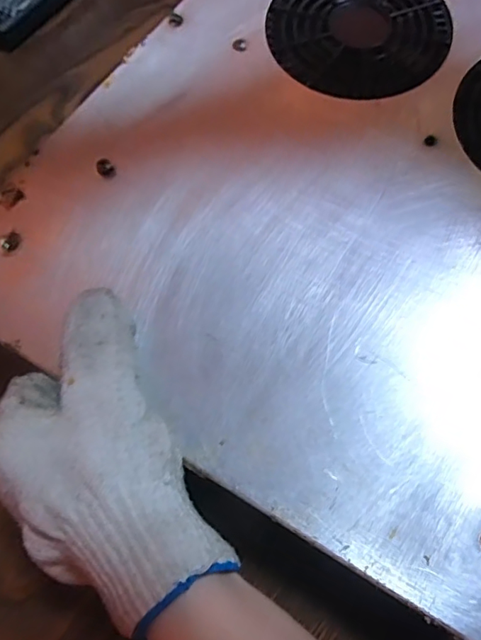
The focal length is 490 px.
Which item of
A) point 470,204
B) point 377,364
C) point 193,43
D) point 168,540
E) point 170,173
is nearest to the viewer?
point 168,540

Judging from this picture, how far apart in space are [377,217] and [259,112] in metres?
0.10

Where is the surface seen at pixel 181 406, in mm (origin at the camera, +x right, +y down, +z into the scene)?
(-24, 43, 240)

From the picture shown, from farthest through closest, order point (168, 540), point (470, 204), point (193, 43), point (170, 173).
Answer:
1. point (193, 43)
2. point (170, 173)
3. point (470, 204)
4. point (168, 540)

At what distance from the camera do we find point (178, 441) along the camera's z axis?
23.4 cm

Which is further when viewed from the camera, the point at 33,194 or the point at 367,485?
the point at 33,194

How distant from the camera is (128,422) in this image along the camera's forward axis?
0.22 meters

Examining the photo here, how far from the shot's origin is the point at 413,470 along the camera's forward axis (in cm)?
20.8

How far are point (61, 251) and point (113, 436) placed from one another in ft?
0.39

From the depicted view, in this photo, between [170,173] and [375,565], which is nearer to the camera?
[375,565]

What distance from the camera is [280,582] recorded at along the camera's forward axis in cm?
25.3

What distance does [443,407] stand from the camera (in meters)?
0.22

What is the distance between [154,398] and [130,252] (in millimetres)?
82

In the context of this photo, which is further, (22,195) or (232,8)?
(232,8)

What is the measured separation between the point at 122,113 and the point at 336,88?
122 millimetres

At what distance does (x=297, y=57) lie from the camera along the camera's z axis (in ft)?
1.04

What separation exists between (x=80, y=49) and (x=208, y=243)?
265mm

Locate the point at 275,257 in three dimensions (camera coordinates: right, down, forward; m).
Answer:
(0.022, -0.030, 0.264)

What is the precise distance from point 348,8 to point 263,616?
1.140ft

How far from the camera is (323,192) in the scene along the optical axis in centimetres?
27.4

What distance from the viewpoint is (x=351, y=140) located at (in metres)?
0.29

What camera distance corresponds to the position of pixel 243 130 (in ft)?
0.98

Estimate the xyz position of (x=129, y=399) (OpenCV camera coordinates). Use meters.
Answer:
(-0.044, 0.037, 0.227)
